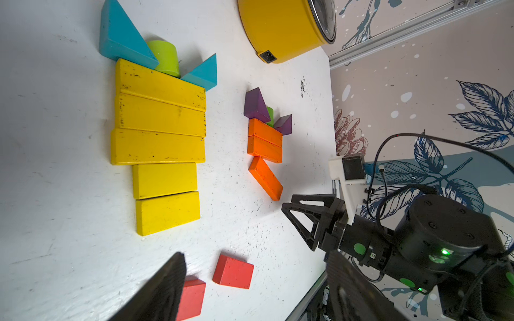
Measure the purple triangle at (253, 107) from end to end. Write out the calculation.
Real size ≈ 5.0 cm
Opposite edges: (247, 91), (258, 119)
Size in the image = √((258 - 247)² + (119 - 91)²) = 30 px
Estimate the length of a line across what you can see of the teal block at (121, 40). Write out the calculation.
Real size ≈ 3.7 cm
Opposite edges: (101, 54), (137, 29)
Size in the image = √((137 - 101)² + (54 - 29)²) = 44 px
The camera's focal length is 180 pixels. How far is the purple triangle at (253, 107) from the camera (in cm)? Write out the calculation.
Depth = focal length × real size / size in the image = 180 × 5.0 / 30 = 30.0 cm
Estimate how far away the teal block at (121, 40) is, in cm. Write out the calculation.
Depth = focal length × real size / size in the image = 180 × 3.7 / 44 = 15.1 cm
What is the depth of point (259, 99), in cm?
29.6
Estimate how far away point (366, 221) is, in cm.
26.6
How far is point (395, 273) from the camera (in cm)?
23.2
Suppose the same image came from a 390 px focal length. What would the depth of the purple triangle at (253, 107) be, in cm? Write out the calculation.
Depth = focal length × real size / size in the image = 390 × 5.0 / 30 = 65.0 cm
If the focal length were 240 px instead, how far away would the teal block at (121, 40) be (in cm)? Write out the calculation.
Depth = focal length × real size / size in the image = 240 × 3.7 / 44 = 20.2 cm
